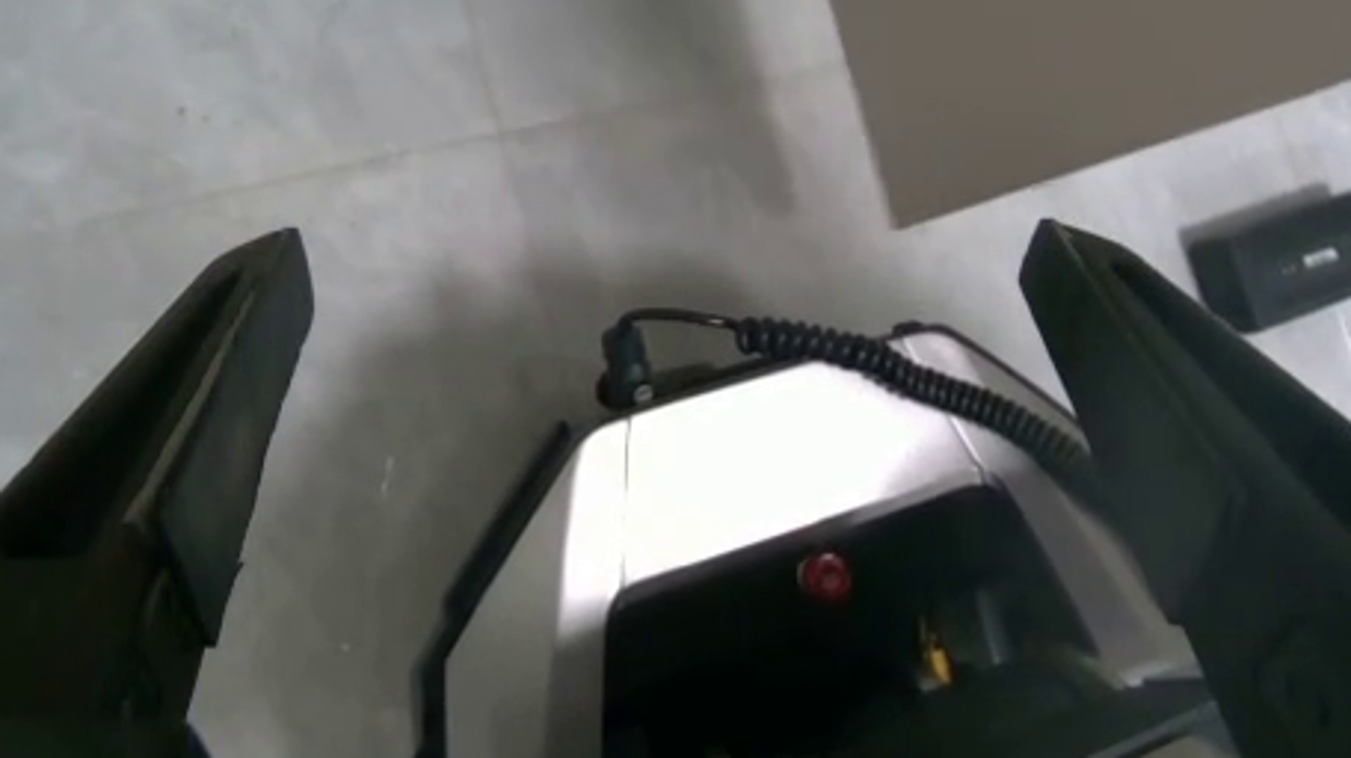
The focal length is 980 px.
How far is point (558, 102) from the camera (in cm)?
80.3
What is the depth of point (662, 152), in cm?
81.9
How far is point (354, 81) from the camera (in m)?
0.77
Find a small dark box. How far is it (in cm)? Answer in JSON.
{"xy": [1287, 265], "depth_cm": 90.3}
